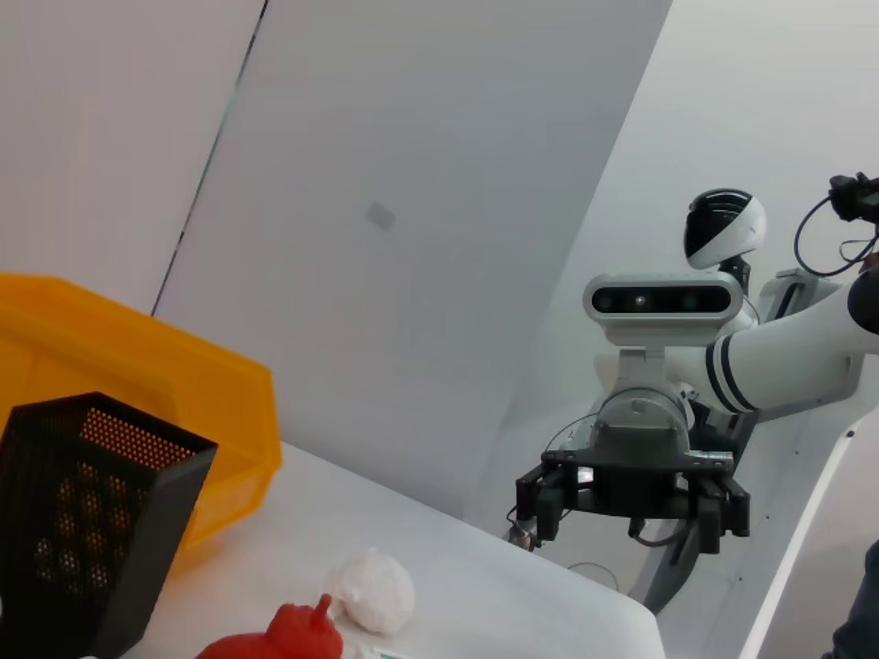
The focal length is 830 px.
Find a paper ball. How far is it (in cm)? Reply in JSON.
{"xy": [375, 592], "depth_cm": 54.3}
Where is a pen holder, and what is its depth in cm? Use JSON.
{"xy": [84, 523], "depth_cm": 36.4}
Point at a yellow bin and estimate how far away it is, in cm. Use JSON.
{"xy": [138, 372], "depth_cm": 47.2}
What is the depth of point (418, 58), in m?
0.88
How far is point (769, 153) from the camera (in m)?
2.39
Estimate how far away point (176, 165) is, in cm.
84.6
